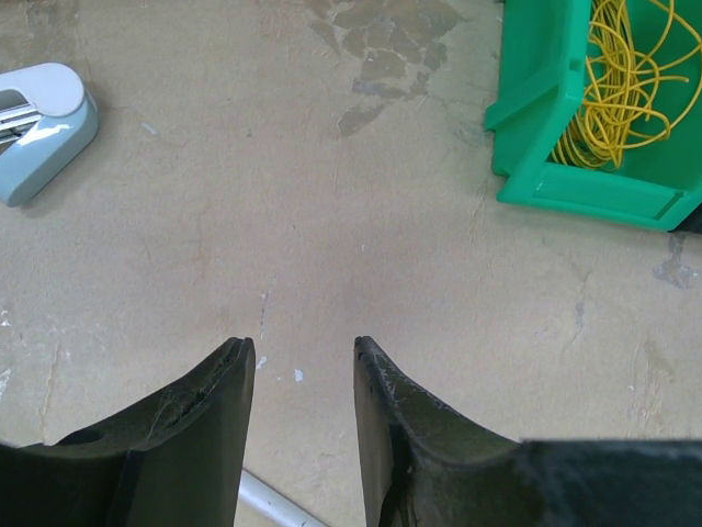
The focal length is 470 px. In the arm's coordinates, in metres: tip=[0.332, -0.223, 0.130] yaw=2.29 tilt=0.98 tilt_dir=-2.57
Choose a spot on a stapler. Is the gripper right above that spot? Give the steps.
Stapler: pixel (27, 107)
Spot straight below the gripper: (266, 340)
Error right in the image ≈ -0.118 m
Error up in the image ≈ 0.109 m
Image right, in the arm's axes = (cos(yaw), sin(yaw)) = (cos(2.29), sin(2.29)) = (-0.659, 0.752)
Image up, in the arm's axes = (-sin(yaw), cos(yaw)) = (-0.752, -0.659)
Move = error right × image right + error up × image up = -0.118 × (-0.659, 0.752) + 0.109 × (-0.752, -0.659) = (-0.004, -0.161) m
New position = tip + move = (0.332, -0.223) + (-0.004, -0.161) = (0.328, -0.384) m
Distance to move = √((-0.004)² + (-0.161)²) = 0.161 m
Lined up (within 0.02 m)? 0.161 ≥ 0.02, so no
